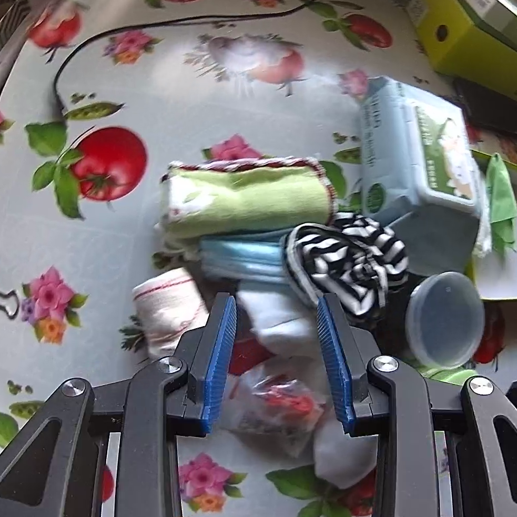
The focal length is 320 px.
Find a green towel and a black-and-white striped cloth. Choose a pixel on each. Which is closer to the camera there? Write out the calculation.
Green towel: pixel (265, 194), depth ≈ 20.9 cm
Black-and-white striped cloth: pixel (355, 258), depth ≈ 18.7 cm
Depths: 18.7 < 20.9
Closer: black-and-white striped cloth
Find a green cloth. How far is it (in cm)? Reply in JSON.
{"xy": [499, 187], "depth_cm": 28.0}
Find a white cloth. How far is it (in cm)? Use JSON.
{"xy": [169, 303], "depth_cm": 17.8}
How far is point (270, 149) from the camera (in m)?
0.269
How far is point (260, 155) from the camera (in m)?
0.265
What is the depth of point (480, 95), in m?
0.368
